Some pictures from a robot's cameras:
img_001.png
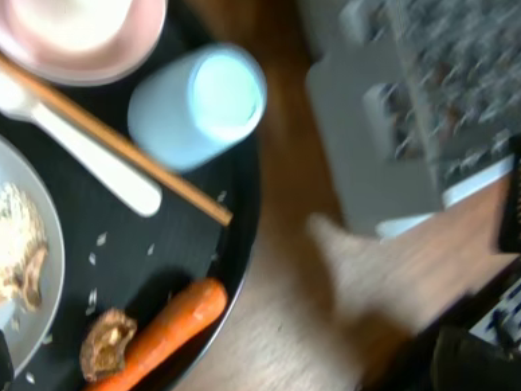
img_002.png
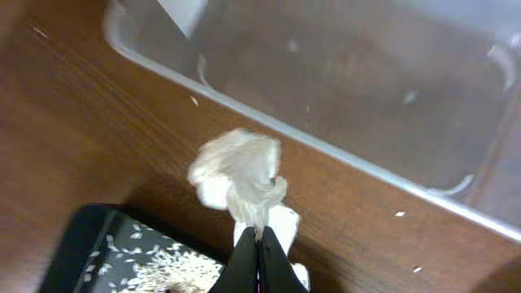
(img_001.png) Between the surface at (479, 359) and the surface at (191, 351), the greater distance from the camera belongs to the surface at (191, 351).
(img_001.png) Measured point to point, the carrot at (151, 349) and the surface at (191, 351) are 3.8cm apart.
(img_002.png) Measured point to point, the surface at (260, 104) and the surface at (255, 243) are 18.8cm apart.
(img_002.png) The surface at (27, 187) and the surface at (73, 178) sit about 5.1cm from each other.
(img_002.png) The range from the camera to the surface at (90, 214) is 22.7cm.
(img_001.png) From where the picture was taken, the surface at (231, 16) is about 37.5cm away.
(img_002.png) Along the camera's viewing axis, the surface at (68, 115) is 26.8cm out.
